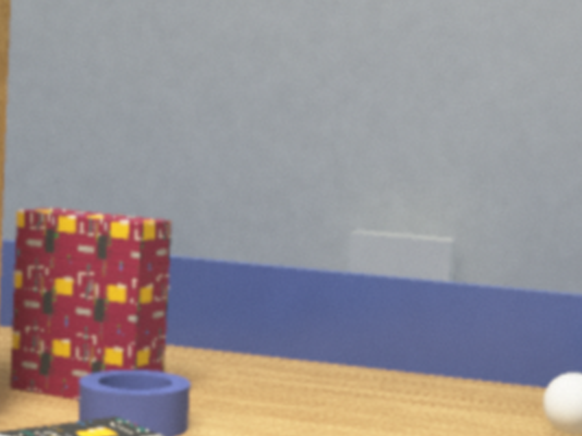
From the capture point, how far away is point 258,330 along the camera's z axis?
1723mm

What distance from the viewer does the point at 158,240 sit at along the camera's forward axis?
4.582 feet

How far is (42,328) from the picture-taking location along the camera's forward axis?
1.429 metres

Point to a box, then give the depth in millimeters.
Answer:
(88, 297), 1399 millimeters

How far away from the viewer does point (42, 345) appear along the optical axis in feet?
4.692
